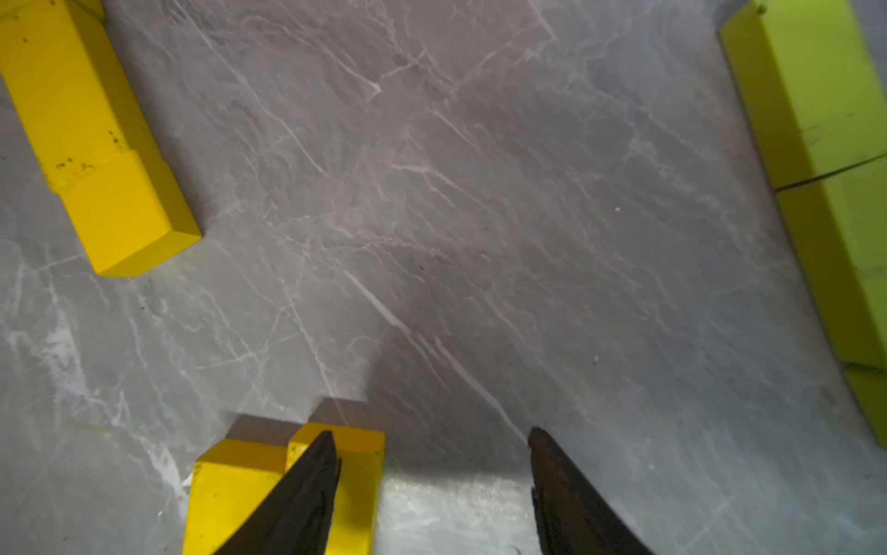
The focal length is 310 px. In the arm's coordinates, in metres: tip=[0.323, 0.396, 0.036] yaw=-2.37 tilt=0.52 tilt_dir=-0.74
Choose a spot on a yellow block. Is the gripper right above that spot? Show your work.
Yellow block: pixel (106, 170)
Going straight down, the gripper lands at: (437, 421)
Offset right in the picture ≈ -0.113 m
Offset up in the picture ≈ 0.082 m
Picture right, in the arm's axes = (cos(yaw), sin(yaw)) = (cos(-2.37), sin(-2.37)) = (-0.717, -0.697)
Picture up, in the arm's axes = (-sin(yaw), cos(yaw)) = (0.697, -0.717)
Move = offset right · picture right + offset up · picture up = -0.113 · (-0.717, -0.697) + 0.082 · (0.697, -0.717) = (0.138, 0.020) m
Target = tip + move = (0.323, 0.396) + (0.138, 0.020) = (0.461, 0.416) m
Distance to move = √(0.138² + 0.020²) = 0.139 m
Lined up (within 0.02 m)? 0.139 ≥ 0.02, so no
